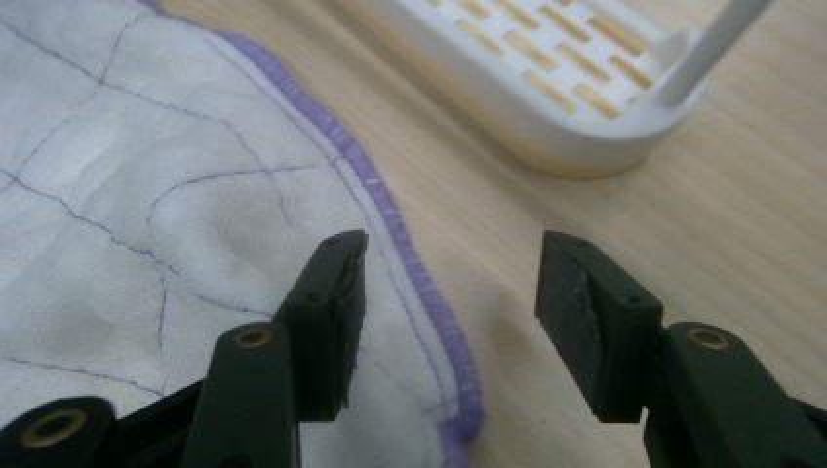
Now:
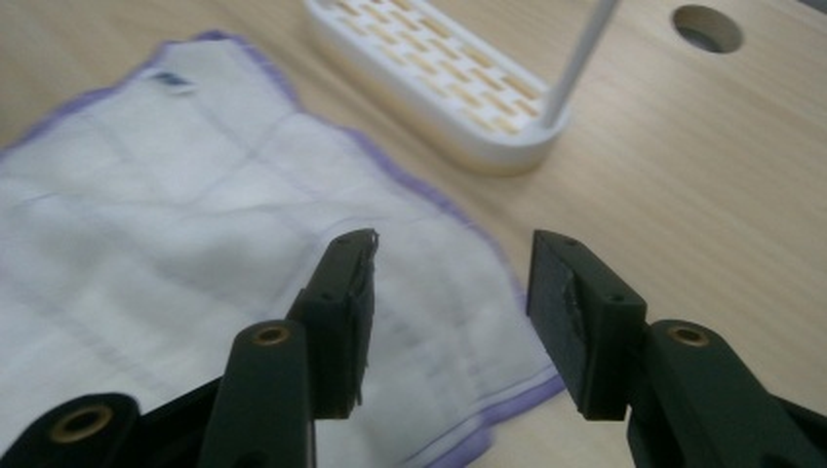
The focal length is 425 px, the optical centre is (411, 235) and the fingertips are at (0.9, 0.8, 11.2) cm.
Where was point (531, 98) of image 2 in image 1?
[635, 52]
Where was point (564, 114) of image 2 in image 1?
[700, 86]
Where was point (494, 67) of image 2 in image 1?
[577, 4]
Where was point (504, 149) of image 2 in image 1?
[597, 141]
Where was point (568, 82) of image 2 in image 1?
[719, 45]
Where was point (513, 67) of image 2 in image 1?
[609, 3]
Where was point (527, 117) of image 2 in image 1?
[631, 87]
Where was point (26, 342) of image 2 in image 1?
out of view
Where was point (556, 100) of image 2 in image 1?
[693, 68]
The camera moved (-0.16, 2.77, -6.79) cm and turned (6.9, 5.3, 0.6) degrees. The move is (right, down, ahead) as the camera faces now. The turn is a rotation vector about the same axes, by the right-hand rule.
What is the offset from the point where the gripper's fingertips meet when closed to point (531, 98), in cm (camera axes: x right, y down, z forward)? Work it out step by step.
Match in image 1: (635, 52)
Lens distortion: small
Without the rotation = (635, 52) rotated by (-6.9, -5.3, -0.6) degrees = (577, 114)
Disparity in x = 577 - 531 = 46 px
Pixels from centre = 577 - 411 = 166 px
Depth = (focal length * move right - pixels from centre * move ahead) / disparity = (425 * (-0.16) - 166 * (-6.79)) / 46 = (-68 - (-1127.14)) / 46 = 1059.14 / 46 = 23.0 cm
Right of the camera = (x - centre x) * depth / focal length = (531 - 411) * 23.0 / 425 = 6.5 cm
Down from the camera = (y - centre y) * depth / focal length = (98 - 235) * 23.0 / 425 = -7.4 cm
Offset = (right, down, depth) - fingertips = (6.5, -7.4, 23.0) - (0.9, 0.8, 11.2) = (5.6, -8.2, 11.8) cm
Between the fingers? no
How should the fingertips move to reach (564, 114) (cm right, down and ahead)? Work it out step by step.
Match in image 1: (700, 86)
Lens distortion: small
Without the rotation = (700, 86) rotated by (-6.9, -5.3, -0.6) degrees = (636, 145)
Disparity in x = 636 - 564 = 72 px
Pixels from centre = 636 - 411 = 225 px
Depth = (focal length * move right - pixels from centre * move ahead) / disparity = (425 * (-0.16) - 225 * (-6.79)) / 72 = (-68 - (-1527.75)) / 72 = 1459.75 / 72 = 20.3 cm
Right of the camera = (x - centre x) * depth / focal length = (564 - 411) * 20.3 / 425 = 7.3 cm
Down from the camera = (y - centre y) * depth / focal length = (114 - 235) * 20.3 / 425 = -5.8 cm
Offset = (right, down, depth) - fingertips = (7.3, -5.8, 20.3) - (0.9, 0.8, 11.2) = (6.4, -6.6, 9.1) cm
Between the fingers? no
